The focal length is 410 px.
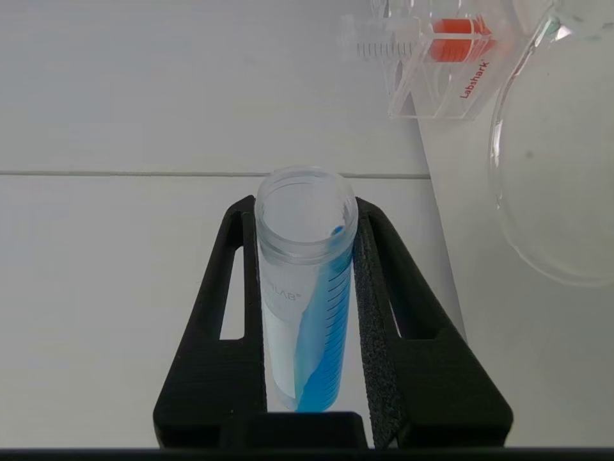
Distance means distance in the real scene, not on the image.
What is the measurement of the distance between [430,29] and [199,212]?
0.838 ft

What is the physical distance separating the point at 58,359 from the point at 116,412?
0.068 metres

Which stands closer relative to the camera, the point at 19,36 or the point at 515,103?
the point at 515,103

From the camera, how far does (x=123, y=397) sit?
328 mm

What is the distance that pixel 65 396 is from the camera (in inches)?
12.67

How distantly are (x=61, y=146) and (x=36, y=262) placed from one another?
12.8cm

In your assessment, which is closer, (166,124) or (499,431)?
(499,431)

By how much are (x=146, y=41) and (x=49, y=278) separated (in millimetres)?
300

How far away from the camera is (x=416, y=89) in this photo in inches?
13.09

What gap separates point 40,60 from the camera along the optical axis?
17.40 inches

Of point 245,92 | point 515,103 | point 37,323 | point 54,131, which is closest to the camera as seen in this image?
point 515,103

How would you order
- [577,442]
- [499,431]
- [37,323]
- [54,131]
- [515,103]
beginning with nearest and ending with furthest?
[499,431]
[515,103]
[577,442]
[37,323]
[54,131]

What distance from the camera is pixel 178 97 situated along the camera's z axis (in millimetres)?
457

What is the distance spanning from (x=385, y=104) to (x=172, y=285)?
1.064 feet

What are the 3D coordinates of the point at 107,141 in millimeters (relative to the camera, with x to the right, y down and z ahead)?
(-213, -95, 420)

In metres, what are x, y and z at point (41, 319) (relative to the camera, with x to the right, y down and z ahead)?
(-0.234, 0.079, 0.342)

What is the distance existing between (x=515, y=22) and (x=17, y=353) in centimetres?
47.1

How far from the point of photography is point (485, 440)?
66 millimetres

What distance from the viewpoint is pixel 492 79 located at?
32.5 centimetres

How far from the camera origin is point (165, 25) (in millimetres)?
493

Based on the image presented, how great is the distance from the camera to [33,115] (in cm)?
41.6

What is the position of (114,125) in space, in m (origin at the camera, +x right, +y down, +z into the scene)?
(-0.209, -0.114, 0.428)

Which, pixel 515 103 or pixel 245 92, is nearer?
pixel 515 103
